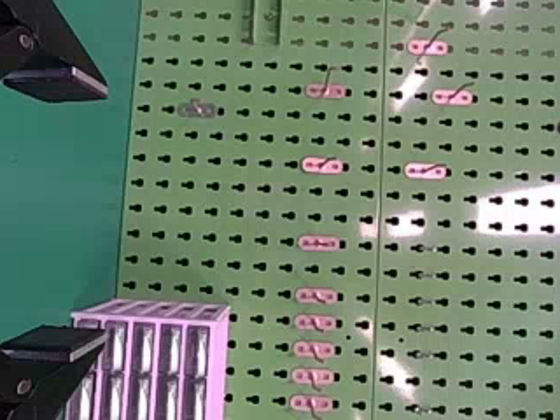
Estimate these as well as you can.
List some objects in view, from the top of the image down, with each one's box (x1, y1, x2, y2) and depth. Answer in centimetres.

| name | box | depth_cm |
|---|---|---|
| pink pegboard hook | [408, 40, 450, 58] | 74.5 |
| pink pegboard hook | [432, 82, 474, 107] | 73.5 |
| pink pegboard hook | [306, 84, 348, 100] | 74.0 |
| pink pegboard hook | [301, 156, 345, 175] | 72.8 |
| pink pegboard hook | [404, 163, 450, 180] | 72.7 |
| pink pegboard hook | [298, 234, 341, 252] | 72.1 |
| pink pegboard hook | [296, 287, 338, 304] | 71.2 |
| pink drawer organizer | [65, 299, 229, 420] | 55.4 |
| pink pegboard hook | [294, 315, 338, 332] | 70.8 |
| pink pegboard hook | [292, 341, 336, 362] | 70.3 |
| pink pegboard hook | [292, 368, 334, 390] | 70.0 |

